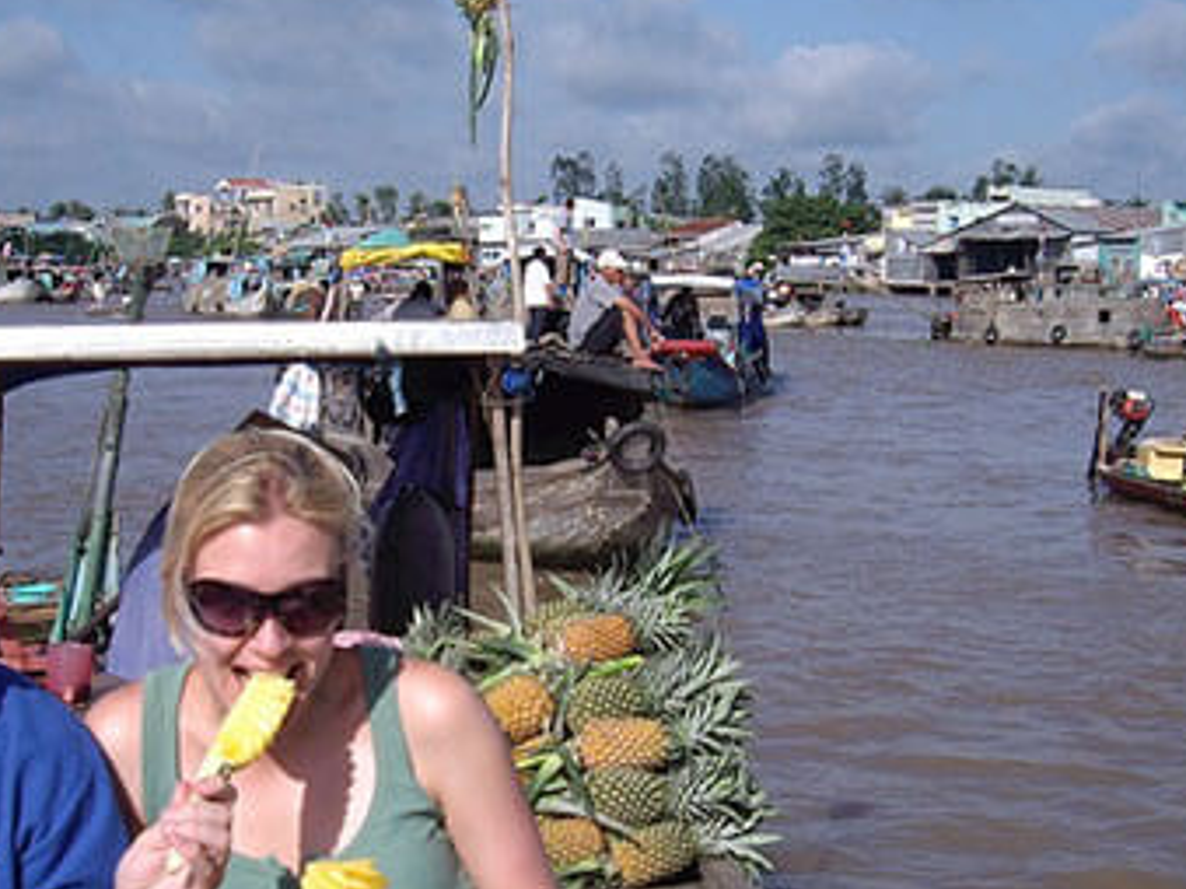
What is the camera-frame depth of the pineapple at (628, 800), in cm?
452.0
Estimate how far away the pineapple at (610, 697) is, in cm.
474.2
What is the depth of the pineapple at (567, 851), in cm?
450.8
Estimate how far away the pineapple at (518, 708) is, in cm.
464.1
